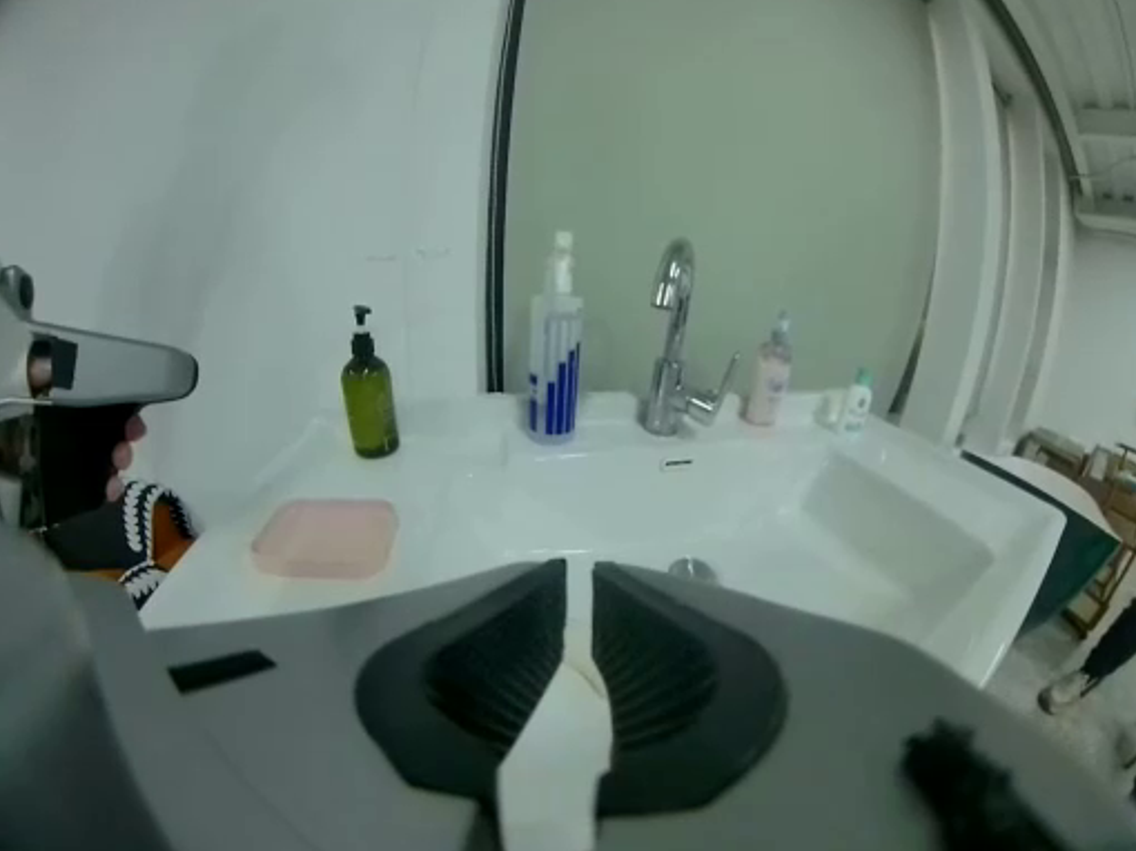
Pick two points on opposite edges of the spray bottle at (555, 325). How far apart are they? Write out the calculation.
Actual size ~ 24.8 cm
Endpoints: (548, 444), (562, 230)
Size in the image = sqrt((562 - 548)**2 + (444 - 230)**2) = 214 px
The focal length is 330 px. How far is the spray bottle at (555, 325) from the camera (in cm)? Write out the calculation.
Distance = focal length * actual size / size in the image = 330 * 24.8 / 214 = 38.2 cm
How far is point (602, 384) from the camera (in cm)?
69.9
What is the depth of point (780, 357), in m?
0.489
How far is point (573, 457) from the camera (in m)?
0.407
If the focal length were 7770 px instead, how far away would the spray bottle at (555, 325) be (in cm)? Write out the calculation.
Distance = focal length * actual size / size in the image = 7770 * 24.8 / 214 = 900.4 cm
